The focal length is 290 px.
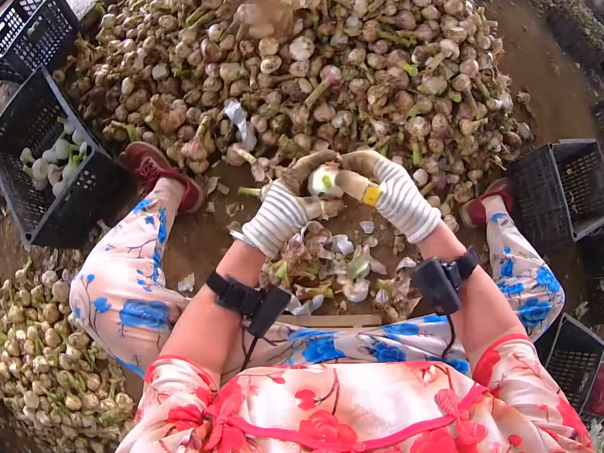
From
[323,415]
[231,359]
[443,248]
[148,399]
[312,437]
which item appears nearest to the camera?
[312,437]

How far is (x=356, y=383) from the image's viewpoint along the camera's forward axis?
232 millimetres

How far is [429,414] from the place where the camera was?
188 mm

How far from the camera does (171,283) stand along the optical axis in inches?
25.69

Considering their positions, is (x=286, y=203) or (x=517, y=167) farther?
(x=517, y=167)

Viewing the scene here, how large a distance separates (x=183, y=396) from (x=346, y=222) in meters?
0.57

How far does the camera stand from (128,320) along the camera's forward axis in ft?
1.00

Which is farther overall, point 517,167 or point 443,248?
point 517,167

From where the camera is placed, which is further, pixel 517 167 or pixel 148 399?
pixel 517 167

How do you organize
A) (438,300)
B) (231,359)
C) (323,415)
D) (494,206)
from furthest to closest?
(494,206), (231,359), (438,300), (323,415)

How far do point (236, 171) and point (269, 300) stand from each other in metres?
0.43

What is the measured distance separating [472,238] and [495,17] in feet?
3.25

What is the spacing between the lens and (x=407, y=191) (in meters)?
0.32

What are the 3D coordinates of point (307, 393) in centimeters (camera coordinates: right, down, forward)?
(0.3, 14.7, 22.2)

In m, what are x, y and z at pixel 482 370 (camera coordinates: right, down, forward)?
(0.204, 0.175, 0.258)

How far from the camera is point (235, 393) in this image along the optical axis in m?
0.23

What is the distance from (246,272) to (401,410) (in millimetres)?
225

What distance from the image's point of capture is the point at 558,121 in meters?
0.70

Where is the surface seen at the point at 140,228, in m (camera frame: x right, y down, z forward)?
(-0.279, 0.010, 0.447)

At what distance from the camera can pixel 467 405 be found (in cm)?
18.3

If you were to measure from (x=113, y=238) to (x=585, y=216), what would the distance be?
1198 millimetres

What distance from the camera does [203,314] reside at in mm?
313

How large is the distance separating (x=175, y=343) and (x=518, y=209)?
877mm
